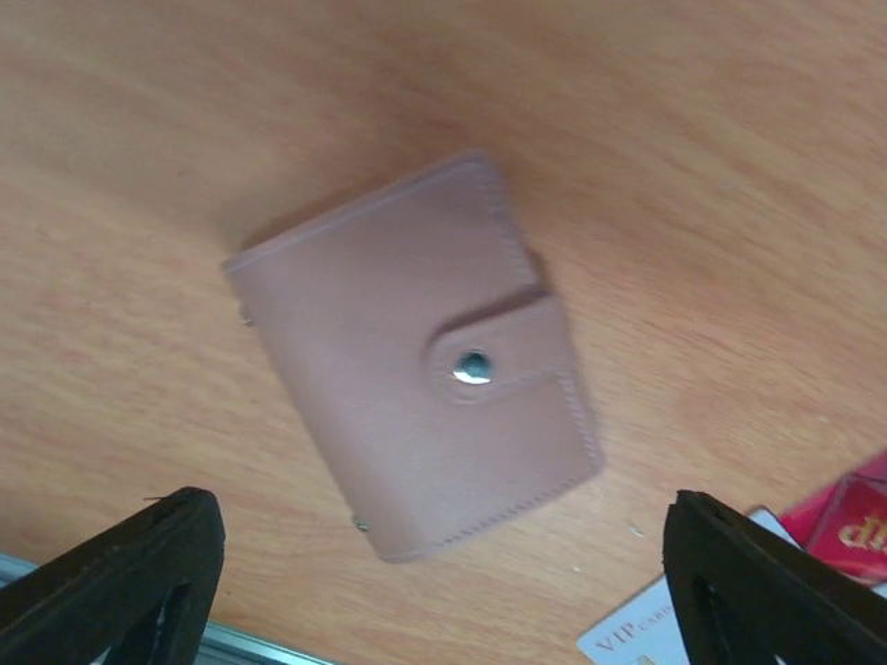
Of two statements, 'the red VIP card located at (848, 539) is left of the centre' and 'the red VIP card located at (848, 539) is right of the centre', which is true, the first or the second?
The second
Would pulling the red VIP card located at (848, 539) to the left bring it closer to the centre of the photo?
Yes
